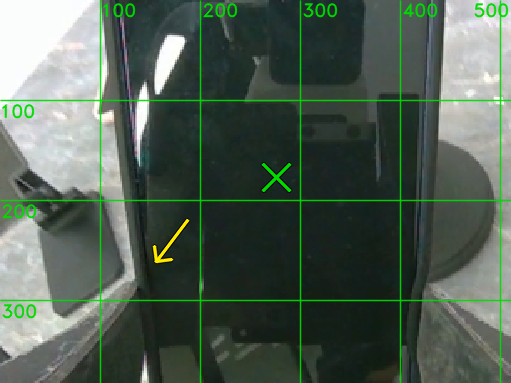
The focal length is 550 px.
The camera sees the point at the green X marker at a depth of 129 mm.
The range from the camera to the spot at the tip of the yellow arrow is 137 mm.
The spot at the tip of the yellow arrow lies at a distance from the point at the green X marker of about 36 mm.
